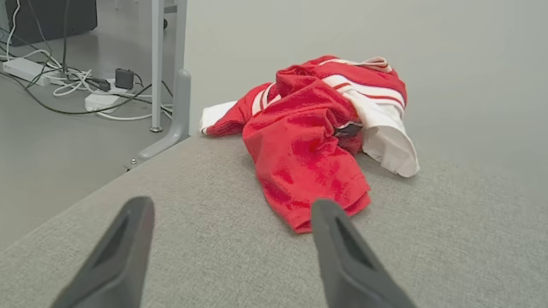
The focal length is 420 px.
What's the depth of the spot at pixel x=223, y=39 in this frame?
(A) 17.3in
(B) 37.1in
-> B
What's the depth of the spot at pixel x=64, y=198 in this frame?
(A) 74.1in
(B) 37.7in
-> B
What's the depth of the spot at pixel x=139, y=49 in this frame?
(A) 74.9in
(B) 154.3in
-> A
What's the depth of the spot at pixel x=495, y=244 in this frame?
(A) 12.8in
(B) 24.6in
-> A
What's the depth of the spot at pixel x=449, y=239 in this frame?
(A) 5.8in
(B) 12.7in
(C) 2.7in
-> B
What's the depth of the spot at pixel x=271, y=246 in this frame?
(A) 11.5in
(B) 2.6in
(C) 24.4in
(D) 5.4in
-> A
